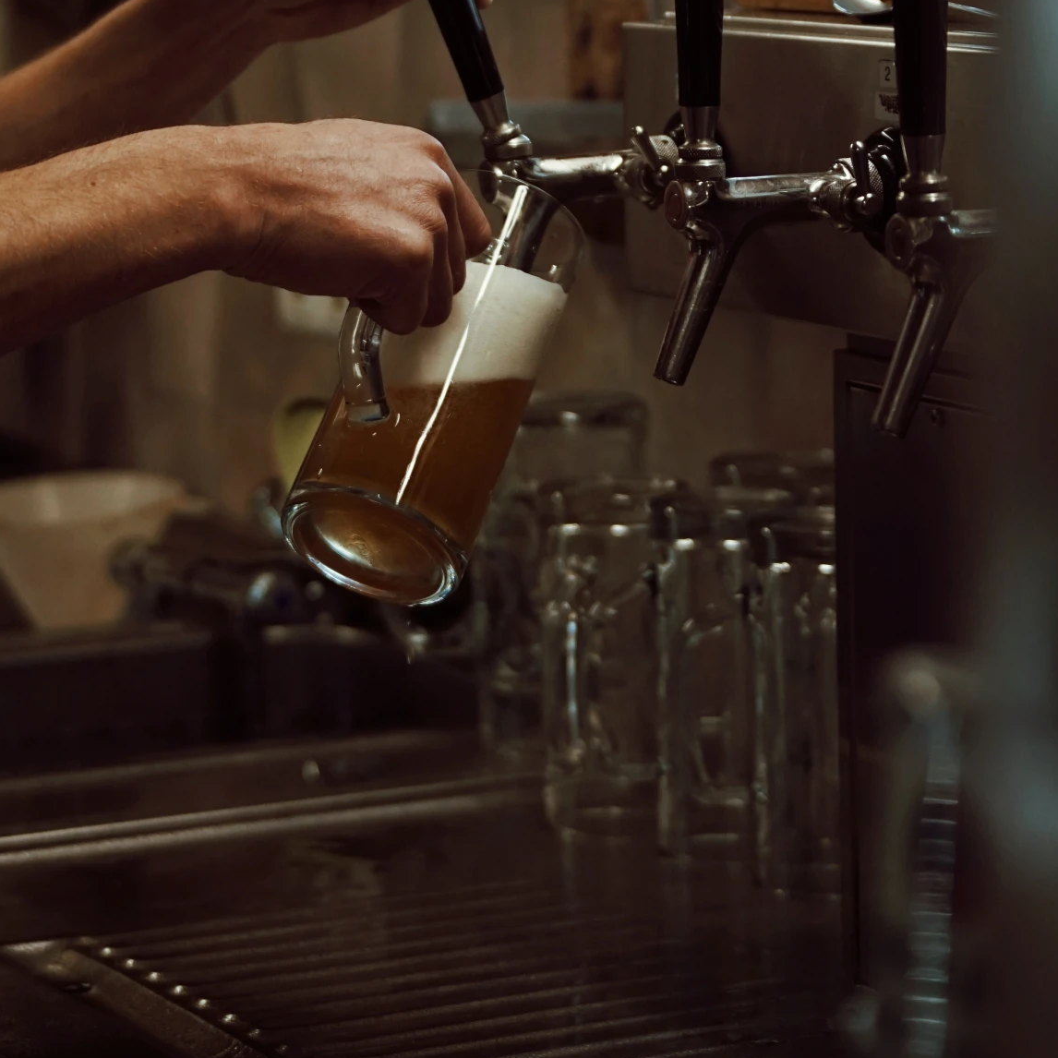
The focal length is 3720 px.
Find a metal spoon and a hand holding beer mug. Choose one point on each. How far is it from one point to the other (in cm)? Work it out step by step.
Metal spoon: at (887, 14), depth ≈ 175.5 cm
Hand holding beer mug: at (433, 416), depth ≈ 160.1 cm
Gap across the image ≈ 27.6 cm
Depth gap = 175.5 − 160.1 = 15.4 cm
Total distance = √(gap across the image² + depth gap²) = √(27.6² + 15.4²) = 31.6 cm
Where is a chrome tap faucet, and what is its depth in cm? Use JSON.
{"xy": [927, 186], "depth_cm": 155.7}
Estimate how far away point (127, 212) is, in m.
1.559
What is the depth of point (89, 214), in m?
1.555
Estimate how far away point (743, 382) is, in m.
2.344
